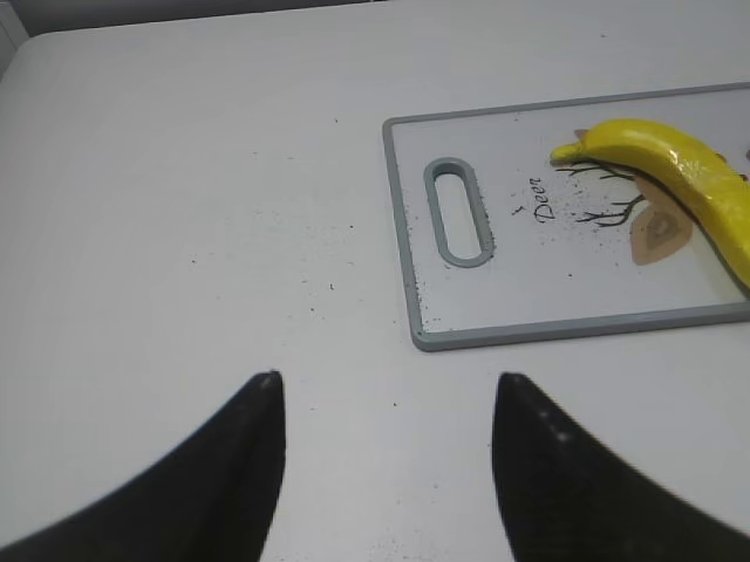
<question>My fingers vs the cutting board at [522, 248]: how far apart, left to right? Tell me briefly.</question>
<answer>Roughly 9.8 cm to the right for the cutting board.</answer>
<question>How far must the end effector move forward until its tips are level with the cutting board? Tell me briefly.</question>
<answer>28.5 cm or so.</answer>
